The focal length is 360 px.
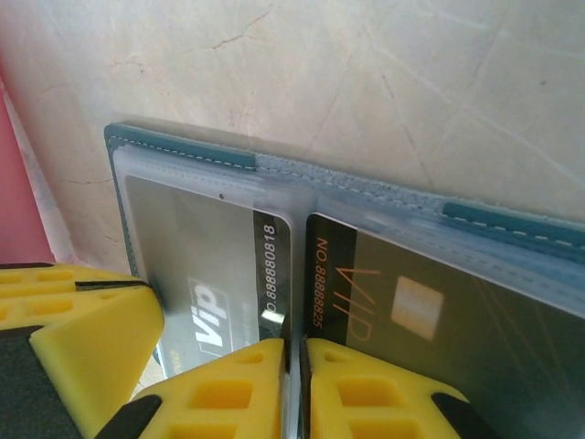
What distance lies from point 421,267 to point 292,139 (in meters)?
0.039

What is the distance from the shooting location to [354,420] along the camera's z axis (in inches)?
2.22

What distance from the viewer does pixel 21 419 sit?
0.076 metres

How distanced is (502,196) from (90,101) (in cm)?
11.9

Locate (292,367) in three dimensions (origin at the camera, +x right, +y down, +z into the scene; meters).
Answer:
(0.001, 0.038, 0.093)

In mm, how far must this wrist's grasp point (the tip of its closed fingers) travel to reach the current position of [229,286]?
24

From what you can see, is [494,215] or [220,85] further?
[220,85]

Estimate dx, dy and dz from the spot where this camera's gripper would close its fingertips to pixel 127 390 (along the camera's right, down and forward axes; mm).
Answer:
(-44, 10, 2)

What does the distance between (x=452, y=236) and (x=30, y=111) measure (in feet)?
0.513

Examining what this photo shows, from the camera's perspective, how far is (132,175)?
0.100 metres

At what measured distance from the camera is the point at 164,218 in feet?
0.323

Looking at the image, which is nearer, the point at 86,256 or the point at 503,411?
the point at 503,411

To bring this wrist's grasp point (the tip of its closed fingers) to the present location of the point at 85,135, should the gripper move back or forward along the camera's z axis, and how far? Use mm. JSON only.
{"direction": "forward", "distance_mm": 31}

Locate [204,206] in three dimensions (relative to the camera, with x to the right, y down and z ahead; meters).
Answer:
(-0.020, -0.003, 0.087)

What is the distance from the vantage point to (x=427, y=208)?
6.8 centimetres

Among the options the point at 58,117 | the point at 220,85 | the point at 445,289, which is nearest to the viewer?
the point at 445,289

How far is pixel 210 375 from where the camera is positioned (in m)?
0.070

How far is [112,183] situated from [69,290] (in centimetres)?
3.9

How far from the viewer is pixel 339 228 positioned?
0.230 ft

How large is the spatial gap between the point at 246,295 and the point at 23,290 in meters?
0.065

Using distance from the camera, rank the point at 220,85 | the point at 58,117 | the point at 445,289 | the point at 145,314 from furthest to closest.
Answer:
the point at 58,117
the point at 145,314
the point at 220,85
the point at 445,289

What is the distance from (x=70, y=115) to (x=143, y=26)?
53mm

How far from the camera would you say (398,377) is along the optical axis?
2.69 inches

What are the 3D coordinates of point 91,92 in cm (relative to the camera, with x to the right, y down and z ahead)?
(-6.2, -4.1, 11.3)

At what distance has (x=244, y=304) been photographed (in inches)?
3.66

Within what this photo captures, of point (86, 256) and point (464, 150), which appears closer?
point (464, 150)

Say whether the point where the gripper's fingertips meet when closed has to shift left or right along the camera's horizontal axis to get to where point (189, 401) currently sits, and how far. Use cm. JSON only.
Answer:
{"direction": "left", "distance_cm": 1.9}
